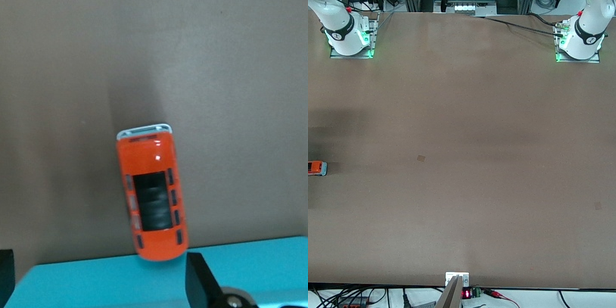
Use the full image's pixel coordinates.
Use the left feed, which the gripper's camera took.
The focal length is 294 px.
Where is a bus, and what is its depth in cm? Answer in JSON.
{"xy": [154, 203], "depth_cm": 24.6}
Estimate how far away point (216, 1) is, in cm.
25.7
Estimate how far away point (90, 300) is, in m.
0.24
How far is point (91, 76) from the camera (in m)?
0.28
